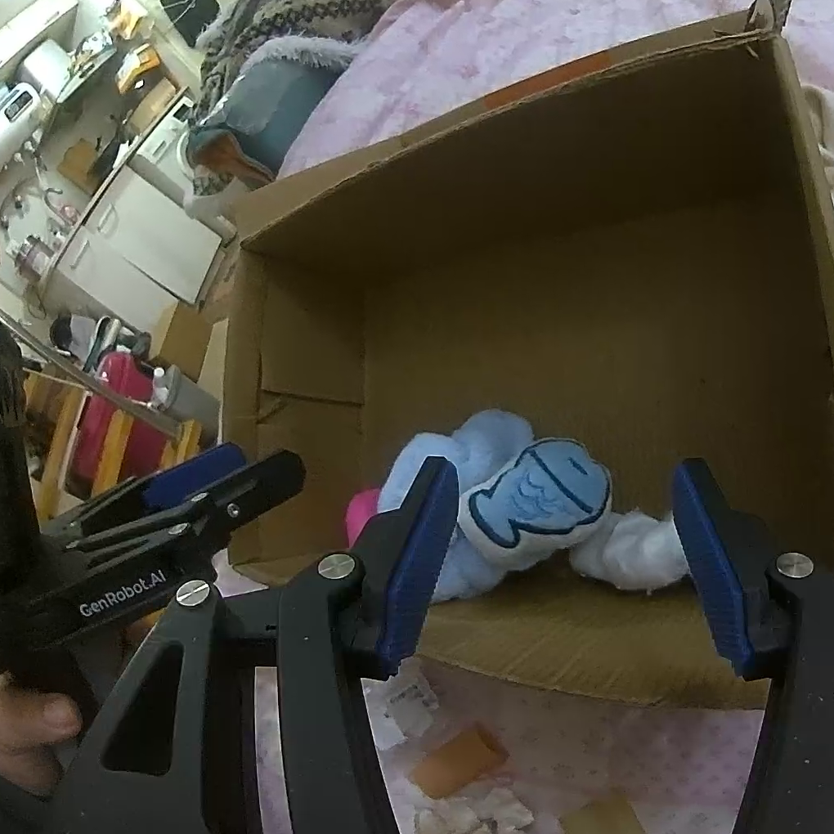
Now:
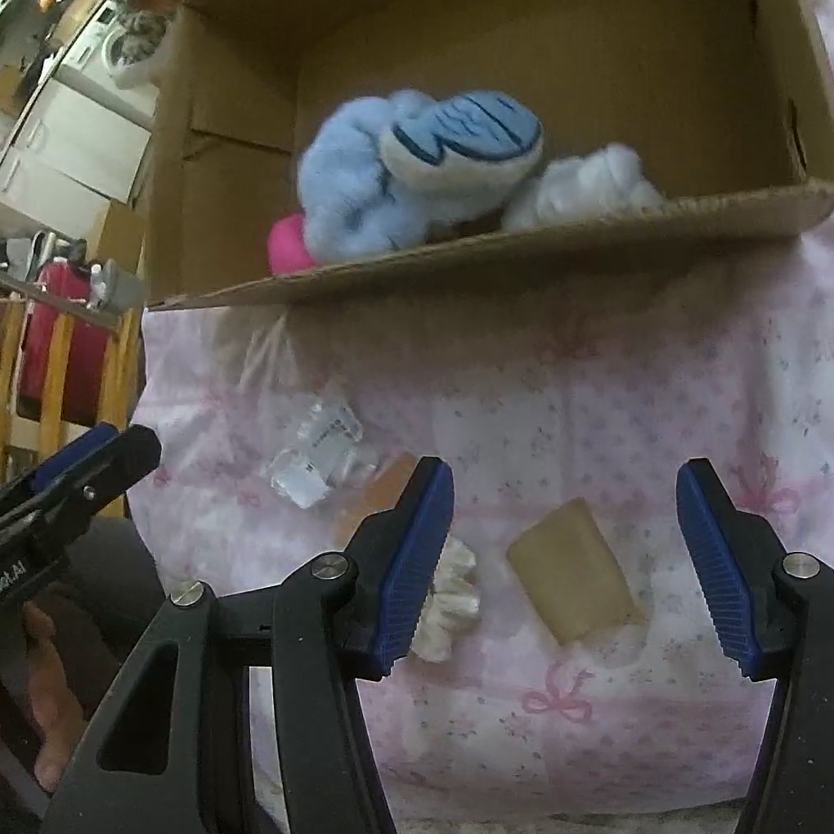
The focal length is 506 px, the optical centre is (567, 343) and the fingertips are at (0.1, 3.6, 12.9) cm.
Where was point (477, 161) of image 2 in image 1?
[548, 535]
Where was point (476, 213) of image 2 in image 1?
[548, 555]
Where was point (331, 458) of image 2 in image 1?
[409, 717]
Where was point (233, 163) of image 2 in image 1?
[304, 420]
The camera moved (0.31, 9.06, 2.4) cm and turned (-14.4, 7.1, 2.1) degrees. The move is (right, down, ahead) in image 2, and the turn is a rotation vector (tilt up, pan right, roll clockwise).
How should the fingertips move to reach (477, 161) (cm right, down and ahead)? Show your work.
Same point in image 1: (548, 535)
Lens distortion: too large to triangulate
Depth ≈ 16.9 cm
Right of the camera ≈ -3.2 cm
Down from the camera ≈ -6.4 cm
From the fingertips = (right, down, depth) − fingertips = (-3.2, -6.4, 16.9) − (0.1, 3.6, 12.9) = (-3.3, -10.0, 4.0) cm
Would the fingertips close on that exact spot? no
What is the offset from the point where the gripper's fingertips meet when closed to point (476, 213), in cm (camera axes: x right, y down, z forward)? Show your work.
Same point in image 1: (548, 555)
Lens distortion: too large to triangulate
Depth ≈ 19.2 cm
Right of the camera ≈ -3.6 cm
Down from the camera ≈ -5.1 cm
From the fingertips = (right, down, depth) − fingertips = (-3.6, -5.1, 19.2) − (0.1, 3.6, 12.9) = (-3.7, -8.7, 6.3) cm
Would the fingertips close on that exact spot? no
